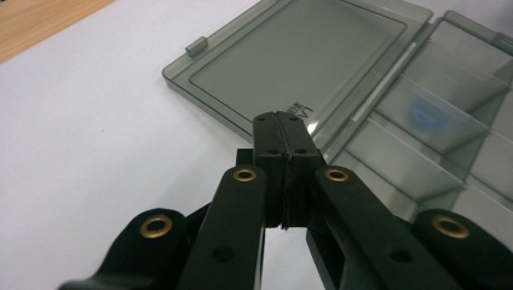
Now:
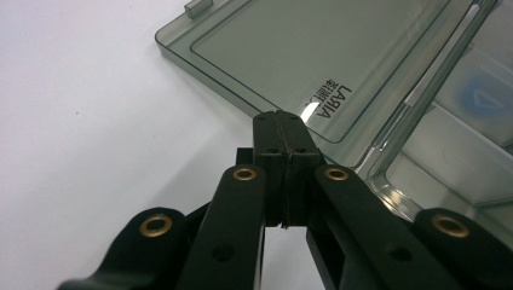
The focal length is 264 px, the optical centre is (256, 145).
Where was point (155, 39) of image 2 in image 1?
[162, 74]
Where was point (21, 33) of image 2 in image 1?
[62, 72]
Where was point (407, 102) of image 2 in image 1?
[352, 118]
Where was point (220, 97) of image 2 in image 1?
[212, 118]
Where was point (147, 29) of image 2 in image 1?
[156, 66]
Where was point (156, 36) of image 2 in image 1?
[163, 72]
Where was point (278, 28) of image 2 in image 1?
[260, 62]
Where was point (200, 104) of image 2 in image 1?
[196, 123]
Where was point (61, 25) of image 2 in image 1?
[91, 66]
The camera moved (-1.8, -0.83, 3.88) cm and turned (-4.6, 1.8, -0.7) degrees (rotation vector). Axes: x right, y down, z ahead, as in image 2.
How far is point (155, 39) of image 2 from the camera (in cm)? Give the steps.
Match in image 1: (162, 74)
Lens distortion: small
Without the rotation = (162, 74) rotated by (4.6, -1.8, 0.7) degrees = (151, 48)
Shift in y = 48 − 39 = 9 px, too small to triangulate
Depth by eye ≈ 16.4 cm
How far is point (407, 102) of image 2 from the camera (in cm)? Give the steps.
Match in image 1: (352, 118)
Lens distortion: small
Without the rotation = (352, 118) rotated by (4.6, -1.8, 0.7) degrees = (344, 98)
Shift in x = 344 − 407 = -63 px
Pixels from centre = 344 − 256 = 88 px
Depth = (focal length × move right − pixels from centre × move ahead) ÷ shift = (264 × (-1.8) − 88 × 3.88) ÷ (-63) = (-475.2 − 341.44) ÷ (-63) = -816.64 ÷ (-63) = 13.0 cm
